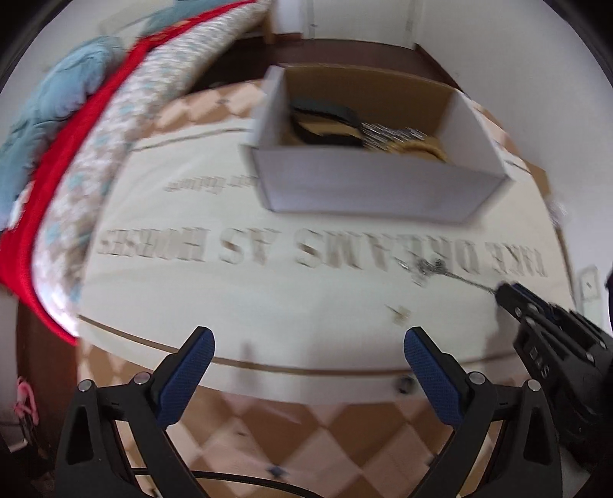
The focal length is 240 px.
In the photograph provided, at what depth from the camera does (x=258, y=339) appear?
0.154 m

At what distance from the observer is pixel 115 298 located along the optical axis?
0.544 feet

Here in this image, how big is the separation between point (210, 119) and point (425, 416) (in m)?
0.375

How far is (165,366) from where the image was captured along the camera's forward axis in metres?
0.073

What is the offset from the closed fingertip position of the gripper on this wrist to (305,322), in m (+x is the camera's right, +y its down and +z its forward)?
(-0.002, 0.008, 0.026)

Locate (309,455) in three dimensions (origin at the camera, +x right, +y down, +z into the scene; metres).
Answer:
(0.001, 0.137, 0.122)

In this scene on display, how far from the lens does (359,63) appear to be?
3.530 ft

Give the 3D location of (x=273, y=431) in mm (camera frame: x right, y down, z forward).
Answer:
(-24, 118, 130)

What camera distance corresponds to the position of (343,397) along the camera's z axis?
0.452 ft

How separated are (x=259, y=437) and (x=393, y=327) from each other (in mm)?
124

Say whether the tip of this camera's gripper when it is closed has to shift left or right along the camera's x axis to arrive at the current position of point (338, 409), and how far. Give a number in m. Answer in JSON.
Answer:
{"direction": "right", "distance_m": 0.020}

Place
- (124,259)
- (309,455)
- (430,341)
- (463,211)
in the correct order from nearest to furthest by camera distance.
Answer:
(430,341) → (309,455) → (463,211) → (124,259)

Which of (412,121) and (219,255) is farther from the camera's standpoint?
(412,121)

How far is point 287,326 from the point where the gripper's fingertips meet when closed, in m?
0.031

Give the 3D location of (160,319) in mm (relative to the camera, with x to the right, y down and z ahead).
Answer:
(-120, 48, 159)

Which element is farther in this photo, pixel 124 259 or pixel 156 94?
pixel 156 94

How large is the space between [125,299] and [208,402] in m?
0.119

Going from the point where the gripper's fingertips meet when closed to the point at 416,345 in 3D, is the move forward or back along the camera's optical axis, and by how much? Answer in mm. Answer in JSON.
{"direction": "back", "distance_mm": 34}

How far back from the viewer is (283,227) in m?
0.182

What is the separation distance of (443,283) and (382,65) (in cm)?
160.4

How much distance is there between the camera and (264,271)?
17.0cm

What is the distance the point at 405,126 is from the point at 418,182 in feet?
0.416

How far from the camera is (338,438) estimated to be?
12.7cm

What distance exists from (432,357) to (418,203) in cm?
11.5

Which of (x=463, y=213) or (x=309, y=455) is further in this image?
(x=463, y=213)

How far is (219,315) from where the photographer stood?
0.525 ft

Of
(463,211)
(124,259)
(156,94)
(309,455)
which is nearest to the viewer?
(309,455)
